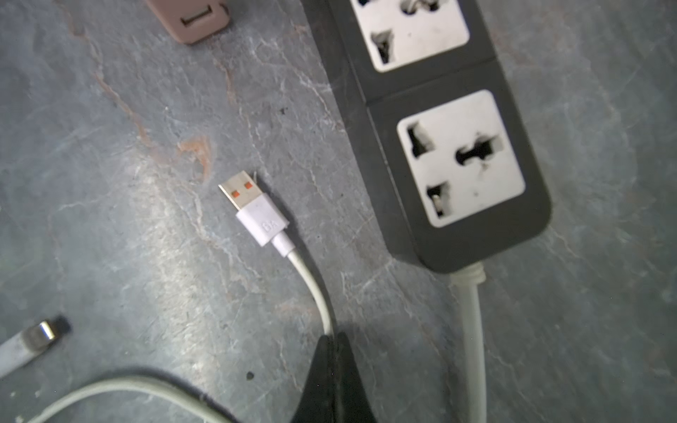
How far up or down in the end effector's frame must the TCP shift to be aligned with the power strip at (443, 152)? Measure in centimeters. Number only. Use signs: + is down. -7.0
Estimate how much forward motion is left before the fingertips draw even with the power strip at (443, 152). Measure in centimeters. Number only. 1.3
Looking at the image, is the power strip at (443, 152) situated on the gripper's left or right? right
